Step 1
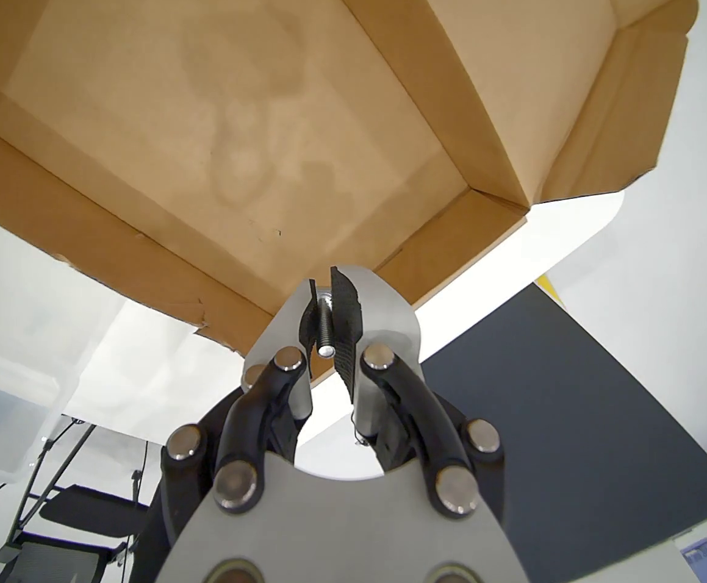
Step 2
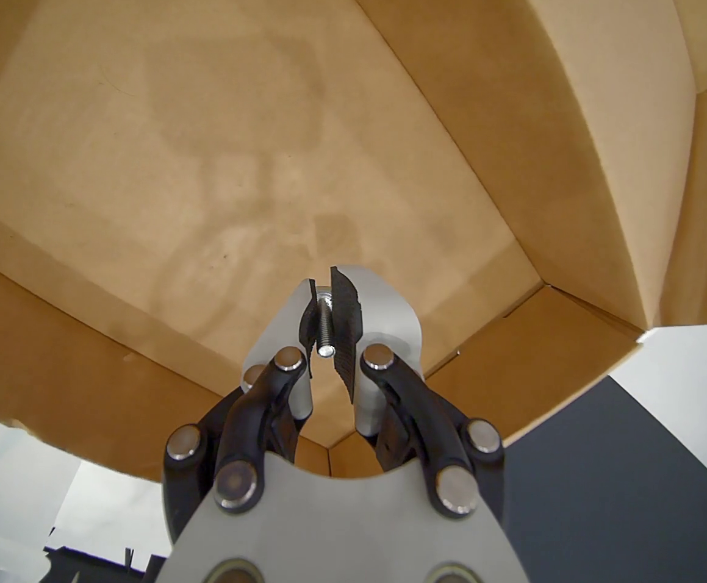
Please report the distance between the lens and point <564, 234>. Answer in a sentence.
I'd say 0.126 m.
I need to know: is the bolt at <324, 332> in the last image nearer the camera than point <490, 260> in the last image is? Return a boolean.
True
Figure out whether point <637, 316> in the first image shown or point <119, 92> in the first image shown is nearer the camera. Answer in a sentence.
Point <119, 92> in the first image shown is closer.
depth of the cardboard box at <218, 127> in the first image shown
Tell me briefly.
Roughly 0.183 m from the viewpoint.
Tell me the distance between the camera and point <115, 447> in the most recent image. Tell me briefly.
Roughly 0.127 m from the viewpoint.
